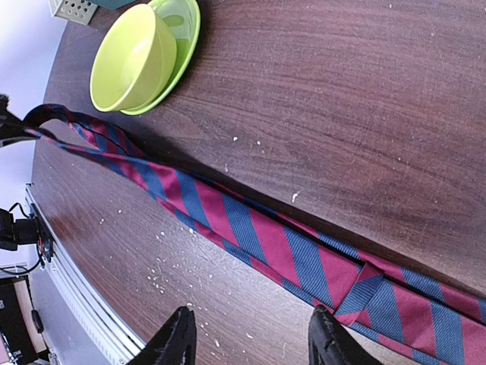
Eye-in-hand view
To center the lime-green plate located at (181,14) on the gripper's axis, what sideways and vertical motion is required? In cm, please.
Go 7.1cm to the left and 15.5cm up.
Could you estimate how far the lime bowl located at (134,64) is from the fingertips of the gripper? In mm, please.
280mm, roughly.
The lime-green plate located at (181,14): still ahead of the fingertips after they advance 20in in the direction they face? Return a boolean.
false
